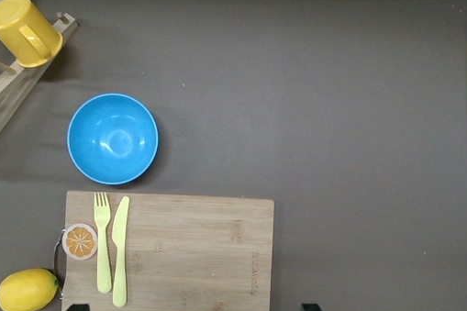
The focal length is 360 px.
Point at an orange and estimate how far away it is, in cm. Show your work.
Position in the image: (80, 238)
Opposite edges: (79, 223), (79, 259)
Apparent span = 259 − 223 = 36 px
Real span ≈ 5.6 cm
Distance = focal length × real span / apparent span = 360 × 5.6 / 36 = 56.0 cm
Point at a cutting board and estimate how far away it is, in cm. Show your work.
Position in the image: (200, 250)
Opposite edges: (67, 265), (270, 274)
Apparent span = √((270 − 67)² + (274 − 265)²) = 203 px
Real span ≈ 32.1 cm
Distance = focal length × real span / apparent span = 360 × 32.1 / 203 = 56.9 cm
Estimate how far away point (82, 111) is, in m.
0.526
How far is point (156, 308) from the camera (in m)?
0.562
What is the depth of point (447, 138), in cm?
57.6
